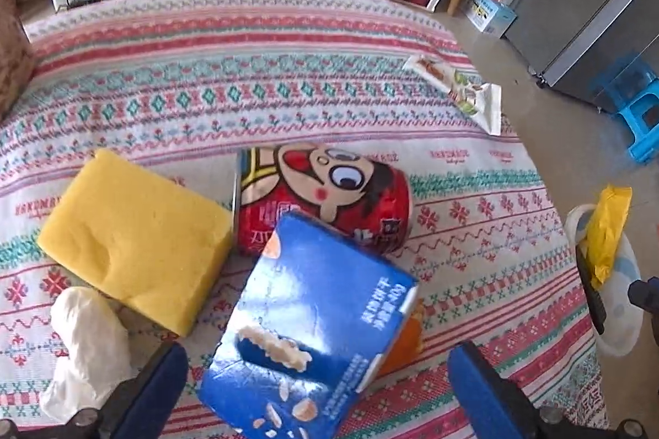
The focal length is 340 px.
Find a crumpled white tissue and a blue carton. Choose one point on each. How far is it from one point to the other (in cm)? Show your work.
Crumpled white tissue: at (89, 353), depth: about 10.9 cm
Blue carton: at (309, 341), depth: about 11.6 cm
Gap across the image: about 8.8 cm
Depth gap = 11.6 - 10.9 = 0.7 cm
Straight-line distance = sqrt(gap across the image^2 + depth gap^2) = sqrt(8.8^2 + 0.7^2) = 8.8 cm
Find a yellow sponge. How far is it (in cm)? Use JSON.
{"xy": [132, 236], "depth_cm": 13.3}
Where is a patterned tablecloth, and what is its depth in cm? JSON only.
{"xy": [276, 88], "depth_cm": 21.9}
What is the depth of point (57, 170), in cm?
15.5
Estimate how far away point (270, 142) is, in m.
0.203
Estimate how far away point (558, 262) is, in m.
0.243
